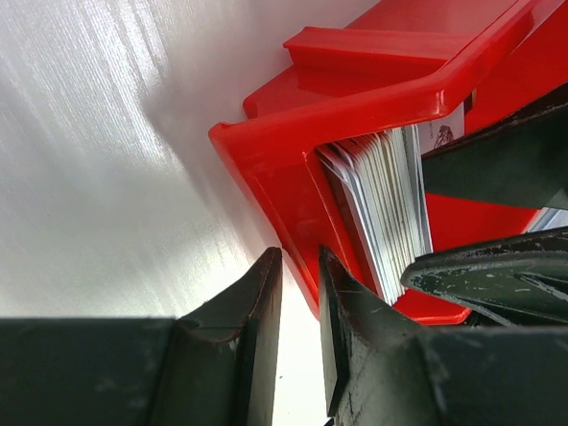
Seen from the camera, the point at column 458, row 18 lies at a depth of 12.0 cm.
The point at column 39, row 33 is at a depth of 9.7 cm.
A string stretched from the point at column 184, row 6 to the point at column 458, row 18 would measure 8.9 cm.
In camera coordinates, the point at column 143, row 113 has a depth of 12.1 cm.
